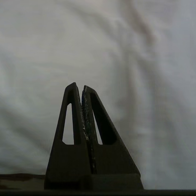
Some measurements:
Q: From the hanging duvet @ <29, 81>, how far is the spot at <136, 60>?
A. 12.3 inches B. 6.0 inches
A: B. 6.0 inches
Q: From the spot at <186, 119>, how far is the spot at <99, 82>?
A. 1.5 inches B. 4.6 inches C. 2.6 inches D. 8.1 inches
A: B. 4.6 inches
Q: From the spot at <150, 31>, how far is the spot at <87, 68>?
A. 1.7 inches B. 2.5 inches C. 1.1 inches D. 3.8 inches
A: D. 3.8 inches
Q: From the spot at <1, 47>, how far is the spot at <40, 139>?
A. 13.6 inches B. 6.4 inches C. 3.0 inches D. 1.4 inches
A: B. 6.4 inches
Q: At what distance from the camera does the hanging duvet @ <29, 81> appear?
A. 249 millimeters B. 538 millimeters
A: A. 249 millimeters
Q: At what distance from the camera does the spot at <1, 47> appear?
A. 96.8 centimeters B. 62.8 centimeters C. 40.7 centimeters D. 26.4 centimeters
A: D. 26.4 centimeters
